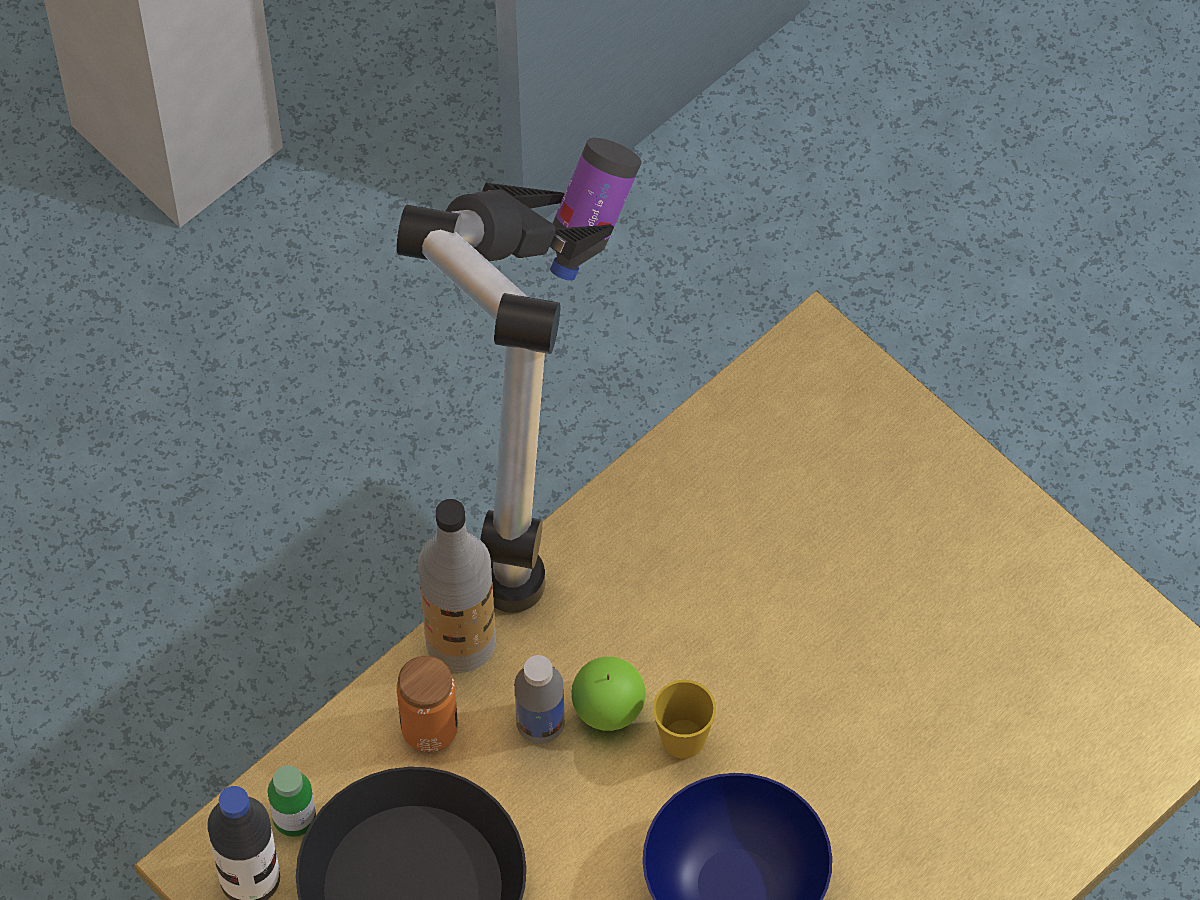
Camera distance of the jar @ column 427, row 704?
a: 6.63 metres
b: 4.29 metres
c: 2.77 metres
d: 10.25 metres
b: 4.29 metres
What depth does the camera see the cup @ column 684, row 717 at?
a: 35.22 metres
b: 8.80 metres
c: 17.61 metres
d: 4.40 metres
d: 4.40 metres
I'm wondering how far the cup @ column 684, row 717 is from the bottle @ column 291, row 801.
a: 0.25 metres
b: 0.44 metres
b: 0.44 metres
